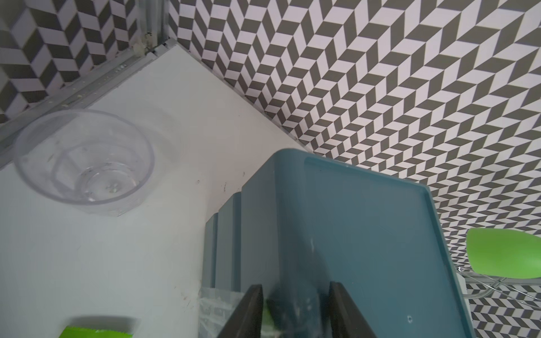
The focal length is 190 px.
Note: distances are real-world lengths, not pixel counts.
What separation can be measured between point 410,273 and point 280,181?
12.7 centimetres

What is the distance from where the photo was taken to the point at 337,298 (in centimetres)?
7.7

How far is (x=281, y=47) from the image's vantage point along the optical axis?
328mm

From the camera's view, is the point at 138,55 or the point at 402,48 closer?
the point at 402,48

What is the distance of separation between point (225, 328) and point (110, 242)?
9.54 inches

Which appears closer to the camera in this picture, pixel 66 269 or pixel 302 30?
pixel 66 269

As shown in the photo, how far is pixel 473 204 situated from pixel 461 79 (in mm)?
328

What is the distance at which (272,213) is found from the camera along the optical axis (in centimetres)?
10.4

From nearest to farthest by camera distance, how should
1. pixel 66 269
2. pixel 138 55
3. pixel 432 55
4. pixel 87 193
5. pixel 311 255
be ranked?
1. pixel 311 255
2. pixel 66 269
3. pixel 87 193
4. pixel 432 55
5. pixel 138 55

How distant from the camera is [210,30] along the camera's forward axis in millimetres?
340

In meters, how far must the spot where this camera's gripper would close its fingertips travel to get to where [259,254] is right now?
0.021

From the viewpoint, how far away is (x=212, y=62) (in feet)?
1.252

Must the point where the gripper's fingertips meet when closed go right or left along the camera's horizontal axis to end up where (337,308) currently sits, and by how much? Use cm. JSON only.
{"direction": "right", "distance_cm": 2.2}

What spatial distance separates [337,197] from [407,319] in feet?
0.293

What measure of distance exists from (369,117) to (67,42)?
0.468 metres

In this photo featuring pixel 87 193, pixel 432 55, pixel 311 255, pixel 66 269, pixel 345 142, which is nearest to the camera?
pixel 311 255

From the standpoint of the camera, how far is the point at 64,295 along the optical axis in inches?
7.50

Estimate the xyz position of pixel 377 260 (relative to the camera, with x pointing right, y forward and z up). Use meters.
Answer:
(0.066, 0.130, -0.054)

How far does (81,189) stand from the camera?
0.731 ft

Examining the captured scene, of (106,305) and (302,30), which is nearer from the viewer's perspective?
(106,305)

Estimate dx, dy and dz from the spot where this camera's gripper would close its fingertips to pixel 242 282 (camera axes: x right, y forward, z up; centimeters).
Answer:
(-2.6, 3.0, -1.6)

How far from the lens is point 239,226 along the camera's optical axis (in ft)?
0.508

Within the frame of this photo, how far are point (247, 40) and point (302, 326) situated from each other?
389mm

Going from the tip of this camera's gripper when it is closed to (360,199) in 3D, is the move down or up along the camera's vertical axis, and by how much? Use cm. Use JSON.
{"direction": "up", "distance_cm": 3.4}

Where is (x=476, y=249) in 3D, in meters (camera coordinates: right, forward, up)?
(0.369, 0.355, -0.128)

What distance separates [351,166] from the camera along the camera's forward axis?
15.2 cm

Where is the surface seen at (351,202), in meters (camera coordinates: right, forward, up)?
(0.051, 0.137, -0.017)
